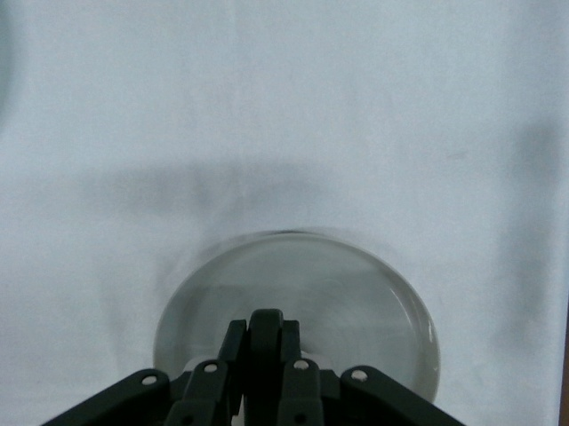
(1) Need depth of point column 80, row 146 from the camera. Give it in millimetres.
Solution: 220 millimetres
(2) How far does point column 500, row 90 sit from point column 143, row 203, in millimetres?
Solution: 232 millimetres
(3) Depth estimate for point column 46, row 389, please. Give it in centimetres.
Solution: 25.3 centimetres
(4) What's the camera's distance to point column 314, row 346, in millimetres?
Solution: 228 millimetres
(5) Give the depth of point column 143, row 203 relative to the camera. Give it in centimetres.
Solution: 22.5 centimetres
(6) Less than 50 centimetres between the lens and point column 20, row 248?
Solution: yep
